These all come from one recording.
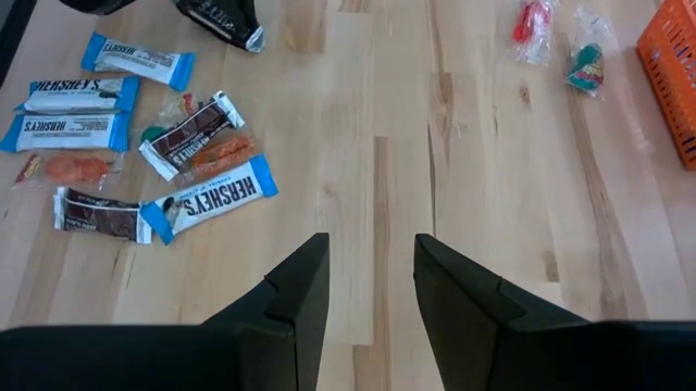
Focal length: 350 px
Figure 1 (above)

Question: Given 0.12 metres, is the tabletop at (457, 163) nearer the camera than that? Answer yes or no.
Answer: no

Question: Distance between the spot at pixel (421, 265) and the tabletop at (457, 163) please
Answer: approximately 0.20 metres

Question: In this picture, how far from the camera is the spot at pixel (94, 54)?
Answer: approximately 0.30 metres

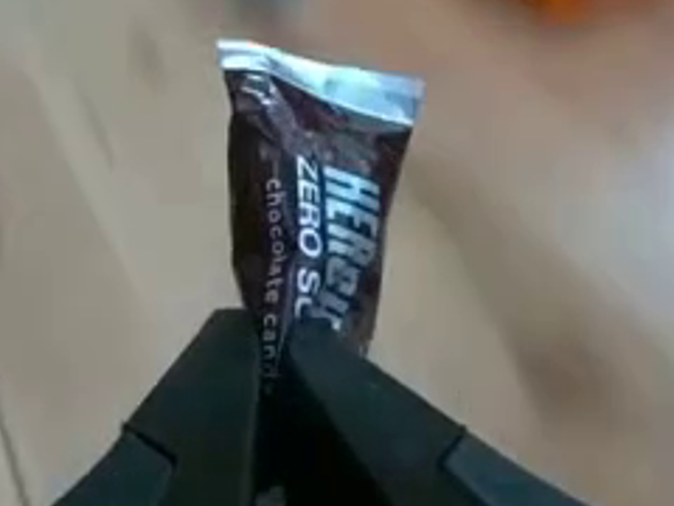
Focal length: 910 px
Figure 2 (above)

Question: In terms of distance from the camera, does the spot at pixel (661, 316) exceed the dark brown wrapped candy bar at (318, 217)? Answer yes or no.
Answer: yes

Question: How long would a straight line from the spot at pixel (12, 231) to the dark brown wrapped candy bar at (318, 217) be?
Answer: approximately 0.17 metres

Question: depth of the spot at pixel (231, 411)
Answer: approximately 0.08 metres

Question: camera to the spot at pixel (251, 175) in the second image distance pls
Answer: approximately 0.11 metres

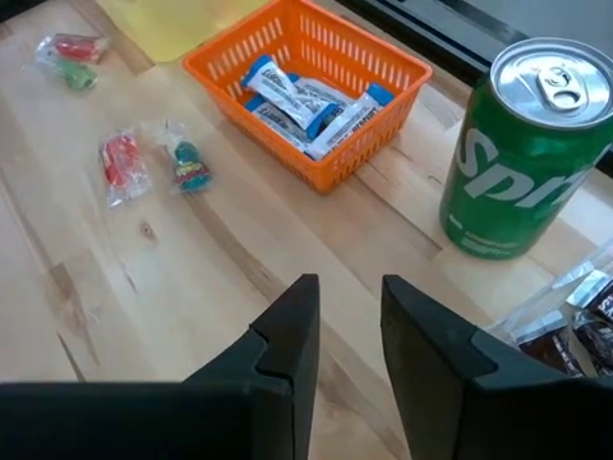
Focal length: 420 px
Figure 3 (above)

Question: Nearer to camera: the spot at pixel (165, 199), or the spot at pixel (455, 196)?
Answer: the spot at pixel (455, 196)

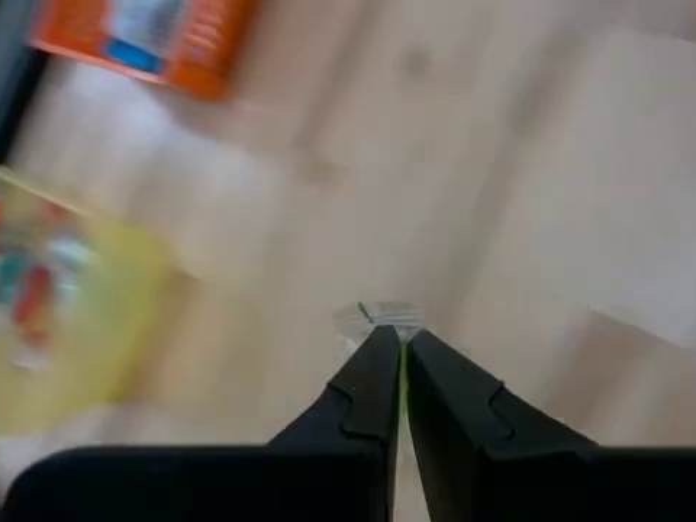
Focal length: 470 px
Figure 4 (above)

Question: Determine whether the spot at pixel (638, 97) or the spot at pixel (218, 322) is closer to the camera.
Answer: the spot at pixel (638, 97)

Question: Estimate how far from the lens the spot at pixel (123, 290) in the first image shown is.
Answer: approximately 0.25 metres

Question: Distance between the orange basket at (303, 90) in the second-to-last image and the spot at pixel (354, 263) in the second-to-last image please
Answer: approximately 0.15 metres

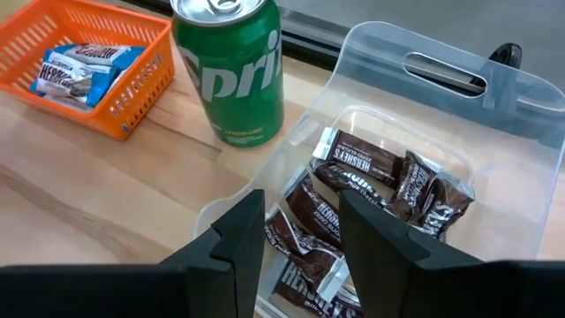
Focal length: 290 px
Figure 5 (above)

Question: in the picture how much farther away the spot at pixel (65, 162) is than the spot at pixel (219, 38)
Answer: approximately 0.10 metres

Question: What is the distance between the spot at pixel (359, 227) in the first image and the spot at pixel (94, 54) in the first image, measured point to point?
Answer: approximately 0.27 metres

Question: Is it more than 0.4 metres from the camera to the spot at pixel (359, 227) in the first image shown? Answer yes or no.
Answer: no

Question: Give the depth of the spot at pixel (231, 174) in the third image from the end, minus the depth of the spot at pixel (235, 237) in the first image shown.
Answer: 0.07 metres

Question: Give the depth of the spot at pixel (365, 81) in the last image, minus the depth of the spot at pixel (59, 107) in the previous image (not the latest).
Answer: -0.08 metres

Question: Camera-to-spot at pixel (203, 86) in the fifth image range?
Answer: approximately 0.18 metres

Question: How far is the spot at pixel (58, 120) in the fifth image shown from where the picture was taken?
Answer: approximately 0.28 metres

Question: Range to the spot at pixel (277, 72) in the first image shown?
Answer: approximately 0.30 metres

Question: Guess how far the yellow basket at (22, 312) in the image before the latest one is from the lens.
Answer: approximately 0.31 metres

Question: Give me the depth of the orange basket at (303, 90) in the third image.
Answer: approximately 0.33 metres

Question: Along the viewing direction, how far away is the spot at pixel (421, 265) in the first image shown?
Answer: approximately 0.10 metres

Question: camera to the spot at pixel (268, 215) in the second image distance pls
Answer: approximately 0.11 metres

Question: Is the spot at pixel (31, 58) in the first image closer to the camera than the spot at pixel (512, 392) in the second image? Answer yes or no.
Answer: no

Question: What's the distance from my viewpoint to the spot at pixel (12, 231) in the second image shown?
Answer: approximately 0.26 metres

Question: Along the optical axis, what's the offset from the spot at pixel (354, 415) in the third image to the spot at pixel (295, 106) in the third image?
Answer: approximately 0.08 metres

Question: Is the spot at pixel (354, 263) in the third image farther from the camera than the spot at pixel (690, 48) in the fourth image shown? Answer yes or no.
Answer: yes

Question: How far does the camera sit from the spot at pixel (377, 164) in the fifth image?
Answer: approximately 0.22 metres

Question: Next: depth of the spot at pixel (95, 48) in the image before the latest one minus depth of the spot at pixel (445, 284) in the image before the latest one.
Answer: approximately 0.07 metres

